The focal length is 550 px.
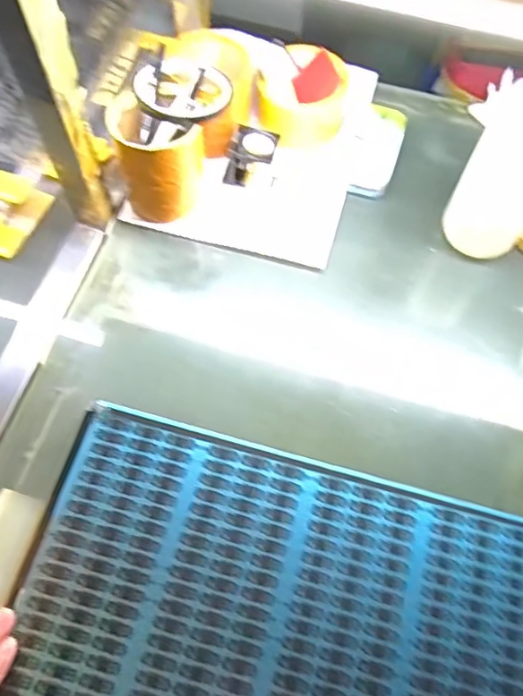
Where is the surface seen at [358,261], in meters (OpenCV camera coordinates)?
(0.098, -0.087, 0.560)

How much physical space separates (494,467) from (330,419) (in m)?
0.143

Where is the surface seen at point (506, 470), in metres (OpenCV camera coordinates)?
(0.208, 0.104, 0.472)

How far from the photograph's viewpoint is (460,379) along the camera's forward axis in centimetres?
51.6

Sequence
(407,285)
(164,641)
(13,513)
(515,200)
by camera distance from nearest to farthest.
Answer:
(164,641) → (13,513) → (515,200) → (407,285)

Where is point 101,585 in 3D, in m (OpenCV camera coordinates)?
(-0.121, 0.180, 0.420)

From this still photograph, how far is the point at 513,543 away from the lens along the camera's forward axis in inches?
17.38

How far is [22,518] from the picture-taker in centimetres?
45.9

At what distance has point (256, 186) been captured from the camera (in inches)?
23.19

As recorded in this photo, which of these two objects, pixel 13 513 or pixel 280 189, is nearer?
pixel 13 513

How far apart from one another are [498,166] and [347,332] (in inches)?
7.78

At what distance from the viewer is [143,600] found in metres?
0.416

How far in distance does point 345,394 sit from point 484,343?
150mm

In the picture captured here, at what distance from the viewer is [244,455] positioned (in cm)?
46.3

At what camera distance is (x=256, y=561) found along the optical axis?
16.87 inches

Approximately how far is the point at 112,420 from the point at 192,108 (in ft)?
0.928

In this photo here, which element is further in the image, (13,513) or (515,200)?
(515,200)

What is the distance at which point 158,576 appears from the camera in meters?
0.423

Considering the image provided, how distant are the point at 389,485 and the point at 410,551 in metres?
0.053

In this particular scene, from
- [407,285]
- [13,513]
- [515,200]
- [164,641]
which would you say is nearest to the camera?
[164,641]

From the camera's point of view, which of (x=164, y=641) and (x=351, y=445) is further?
(x=351, y=445)

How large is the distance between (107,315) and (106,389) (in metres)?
0.075

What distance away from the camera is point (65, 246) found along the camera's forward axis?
0.548 meters
